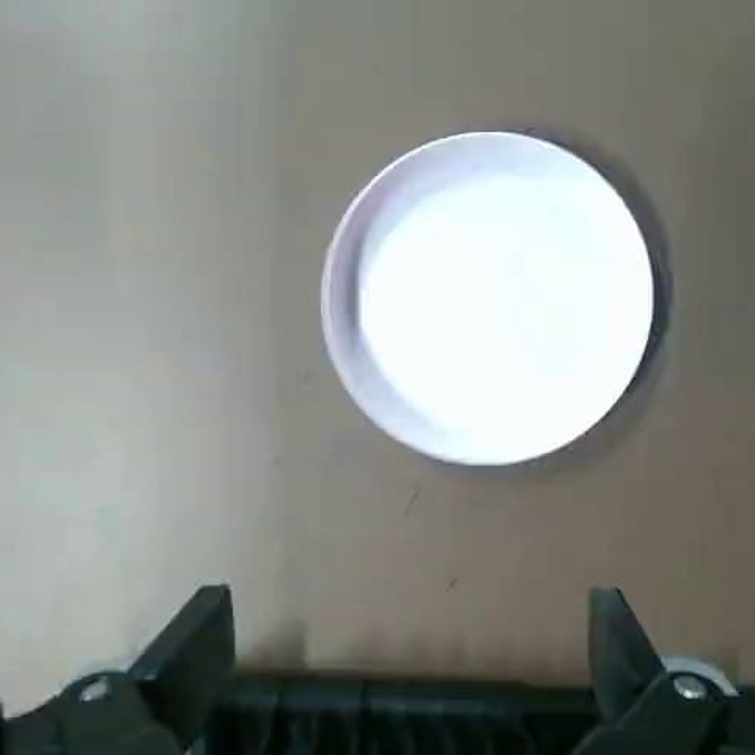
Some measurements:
Query: Does a 4 in opening suffice to grasp the white plate at pixel (486, 287) across its width?
[a] No
[b] Yes
Result: [a] No
